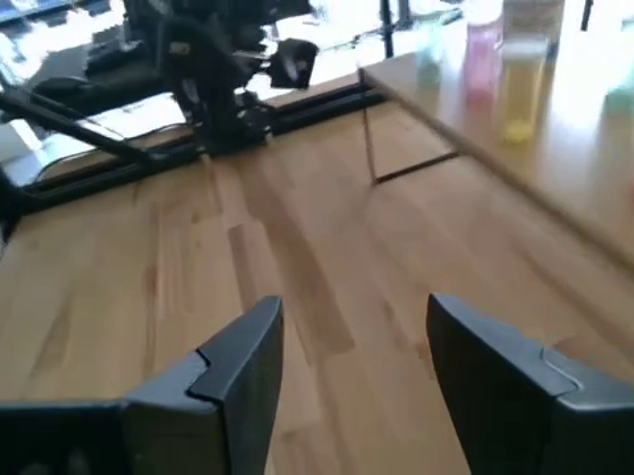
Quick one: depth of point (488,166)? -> 28.4cm
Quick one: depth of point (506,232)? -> 43.2cm
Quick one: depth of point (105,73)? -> 98.7cm
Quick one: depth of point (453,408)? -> 9.0cm
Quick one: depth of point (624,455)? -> 4.7cm
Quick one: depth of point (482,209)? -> 46.6cm
